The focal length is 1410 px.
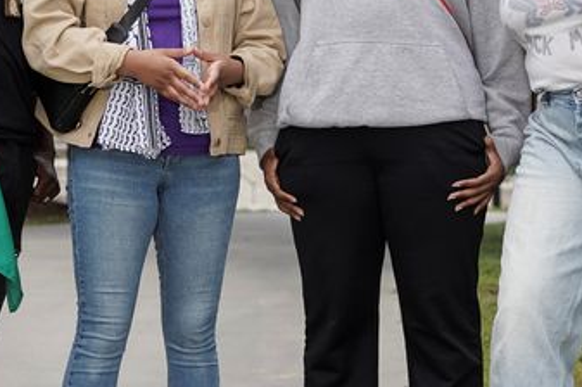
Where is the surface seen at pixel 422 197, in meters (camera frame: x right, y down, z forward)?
(0.35, 0.01, 3.76)

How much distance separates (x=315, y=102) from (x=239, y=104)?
10.0 inches

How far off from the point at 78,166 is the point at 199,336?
59 centimetres

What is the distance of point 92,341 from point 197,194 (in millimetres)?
490

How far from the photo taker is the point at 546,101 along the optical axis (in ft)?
12.3

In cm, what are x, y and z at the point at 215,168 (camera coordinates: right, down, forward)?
(-21, -7, 395)

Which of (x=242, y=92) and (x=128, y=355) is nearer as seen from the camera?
(x=242, y=92)

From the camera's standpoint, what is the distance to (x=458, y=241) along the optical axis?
3.81 meters

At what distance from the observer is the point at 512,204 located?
381 centimetres

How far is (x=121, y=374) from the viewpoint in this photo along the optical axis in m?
6.82

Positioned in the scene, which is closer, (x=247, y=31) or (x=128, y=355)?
(x=247, y=31)

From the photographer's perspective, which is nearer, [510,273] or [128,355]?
[510,273]

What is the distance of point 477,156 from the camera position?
381cm

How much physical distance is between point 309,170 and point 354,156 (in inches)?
5.1

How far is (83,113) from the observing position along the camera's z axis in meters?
3.77

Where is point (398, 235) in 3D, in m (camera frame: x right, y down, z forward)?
(0.29, 0.11, 3.82)

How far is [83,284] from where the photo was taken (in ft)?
12.7

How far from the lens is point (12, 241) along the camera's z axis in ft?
12.3

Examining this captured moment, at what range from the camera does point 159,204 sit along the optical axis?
12.9 feet

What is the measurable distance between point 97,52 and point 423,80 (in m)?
0.86

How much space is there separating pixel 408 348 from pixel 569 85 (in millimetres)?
868
